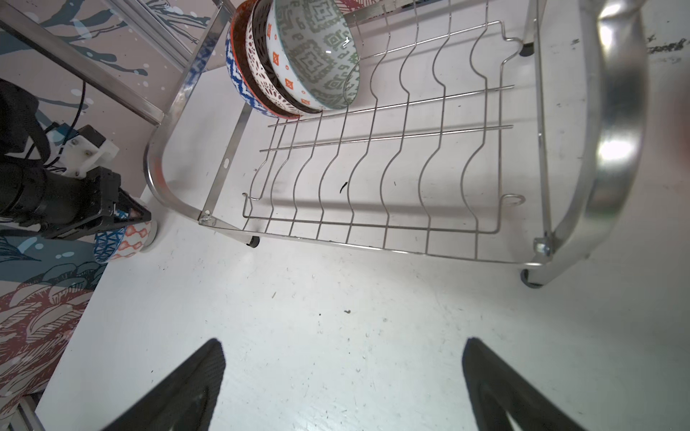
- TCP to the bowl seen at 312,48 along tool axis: 28.3 cm
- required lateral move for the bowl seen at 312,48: Left
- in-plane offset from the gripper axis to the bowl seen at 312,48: Left: 3.4 cm, up: 12.1 cm
